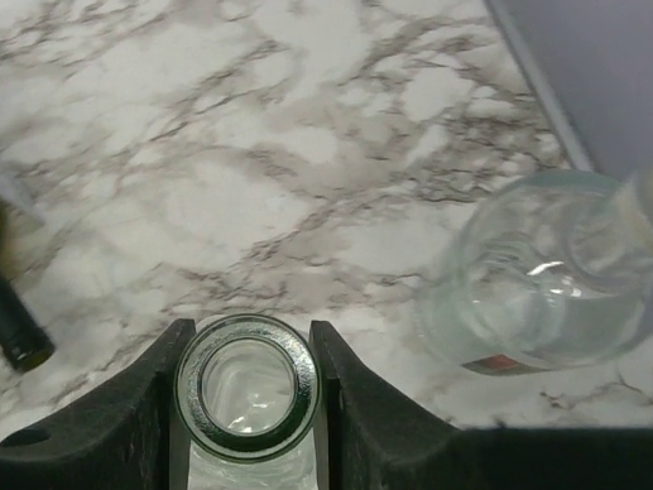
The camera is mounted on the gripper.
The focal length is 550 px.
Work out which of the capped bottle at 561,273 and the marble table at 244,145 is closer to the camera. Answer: The capped bottle
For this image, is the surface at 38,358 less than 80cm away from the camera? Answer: Yes
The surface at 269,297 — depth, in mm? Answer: 384mm
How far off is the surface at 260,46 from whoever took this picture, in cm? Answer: 44.0cm
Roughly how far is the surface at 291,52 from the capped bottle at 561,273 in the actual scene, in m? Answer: 0.292m
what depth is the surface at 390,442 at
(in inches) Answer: 2.7in
